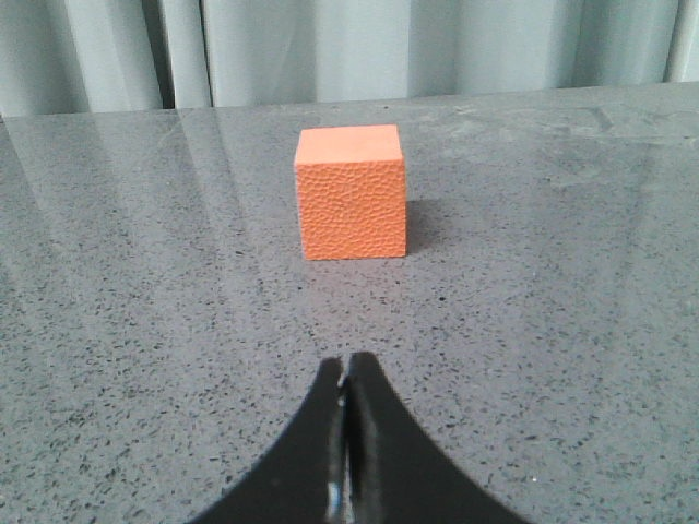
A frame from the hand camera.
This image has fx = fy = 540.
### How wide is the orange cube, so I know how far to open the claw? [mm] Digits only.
58

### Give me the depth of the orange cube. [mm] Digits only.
293

